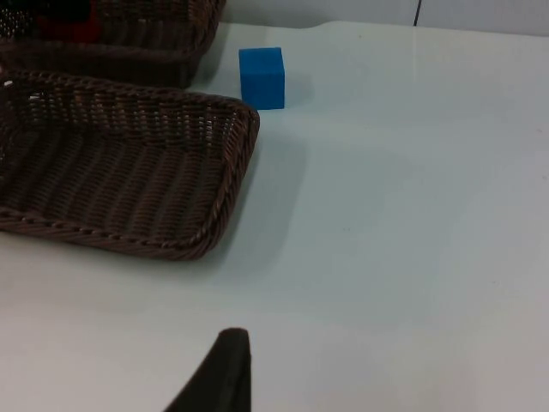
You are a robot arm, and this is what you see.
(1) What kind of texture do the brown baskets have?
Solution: A woven, wicker-like texture
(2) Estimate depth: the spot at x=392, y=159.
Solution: 55 cm.
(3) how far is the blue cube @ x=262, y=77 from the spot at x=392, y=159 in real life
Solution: 17 cm.
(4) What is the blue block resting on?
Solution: The white tabletop
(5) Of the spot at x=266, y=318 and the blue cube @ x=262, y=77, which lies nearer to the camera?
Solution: The spot at x=266, y=318.
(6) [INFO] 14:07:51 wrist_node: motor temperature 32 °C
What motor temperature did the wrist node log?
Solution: The wrist node logged a motor temperature of 32 °C.
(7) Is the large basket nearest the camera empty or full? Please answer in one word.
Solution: Empty
